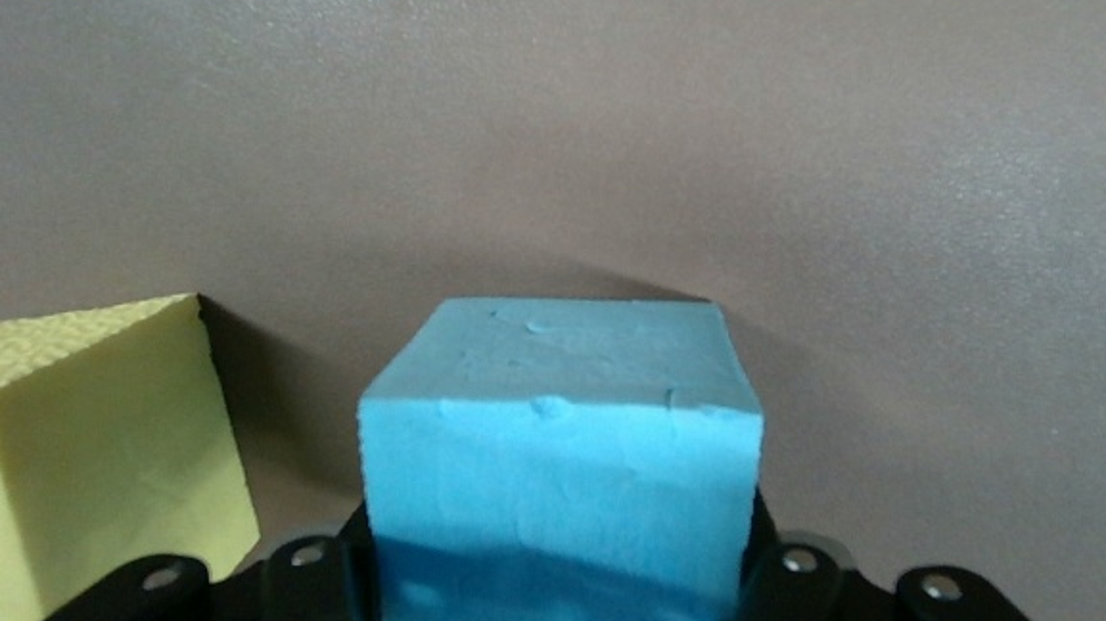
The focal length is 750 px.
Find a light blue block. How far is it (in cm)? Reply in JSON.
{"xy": [560, 449], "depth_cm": 11.1}
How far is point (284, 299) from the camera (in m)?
0.171
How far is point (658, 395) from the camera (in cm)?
11.4
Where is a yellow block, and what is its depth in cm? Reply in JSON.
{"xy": [121, 468], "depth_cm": 14.1}
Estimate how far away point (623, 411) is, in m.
0.110
